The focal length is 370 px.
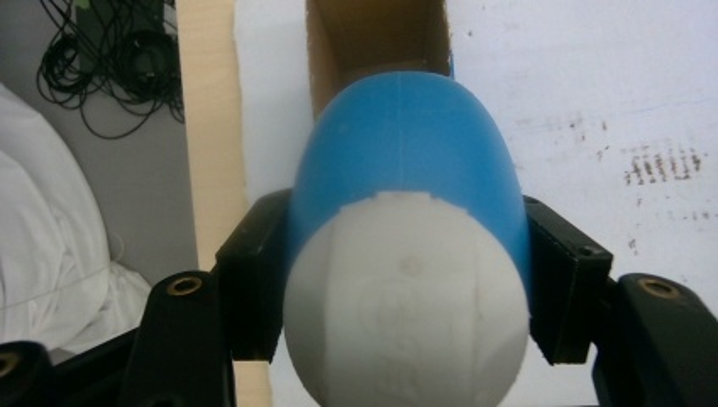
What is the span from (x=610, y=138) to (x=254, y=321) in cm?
43.0

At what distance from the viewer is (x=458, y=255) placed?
6.0 cm

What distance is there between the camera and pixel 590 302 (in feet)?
0.247

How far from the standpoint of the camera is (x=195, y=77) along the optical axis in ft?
1.578

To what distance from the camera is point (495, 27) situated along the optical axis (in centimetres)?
40.4

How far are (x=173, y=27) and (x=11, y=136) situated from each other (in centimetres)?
65.6

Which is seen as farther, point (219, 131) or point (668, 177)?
point (219, 131)

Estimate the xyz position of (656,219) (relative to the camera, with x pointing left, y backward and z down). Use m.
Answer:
(-0.306, -0.376, 0.016)

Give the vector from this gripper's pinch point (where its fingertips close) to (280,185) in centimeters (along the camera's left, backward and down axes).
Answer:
(10.5, -33.2, -3.0)

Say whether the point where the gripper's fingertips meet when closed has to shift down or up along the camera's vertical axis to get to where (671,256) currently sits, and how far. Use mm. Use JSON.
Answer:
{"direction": "down", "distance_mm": 47}

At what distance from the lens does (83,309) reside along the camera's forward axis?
117.2 centimetres

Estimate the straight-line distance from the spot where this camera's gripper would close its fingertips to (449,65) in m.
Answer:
0.178

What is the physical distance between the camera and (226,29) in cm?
47.4

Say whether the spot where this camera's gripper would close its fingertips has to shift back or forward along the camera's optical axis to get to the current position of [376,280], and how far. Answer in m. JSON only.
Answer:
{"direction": "back", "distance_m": 0.056}

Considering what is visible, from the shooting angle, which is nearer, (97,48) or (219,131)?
(219,131)

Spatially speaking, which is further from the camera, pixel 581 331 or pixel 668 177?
pixel 668 177

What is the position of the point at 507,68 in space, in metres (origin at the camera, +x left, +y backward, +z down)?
(-0.162, -0.401, -0.148)

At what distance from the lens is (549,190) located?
1.282 feet

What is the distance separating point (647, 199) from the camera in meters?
0.377

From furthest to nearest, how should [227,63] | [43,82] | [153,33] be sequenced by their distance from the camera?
[43,82] → [153,33] → [227,63]

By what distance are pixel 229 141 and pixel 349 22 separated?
0.231m

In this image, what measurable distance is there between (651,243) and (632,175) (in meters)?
0.072

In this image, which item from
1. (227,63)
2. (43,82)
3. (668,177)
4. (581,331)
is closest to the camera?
(581,331)

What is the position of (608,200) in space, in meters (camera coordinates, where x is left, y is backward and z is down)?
(-0.261, -0.382, -0.003)

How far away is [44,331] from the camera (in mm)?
1185

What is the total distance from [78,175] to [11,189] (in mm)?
185

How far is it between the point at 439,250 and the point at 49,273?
5.029ft
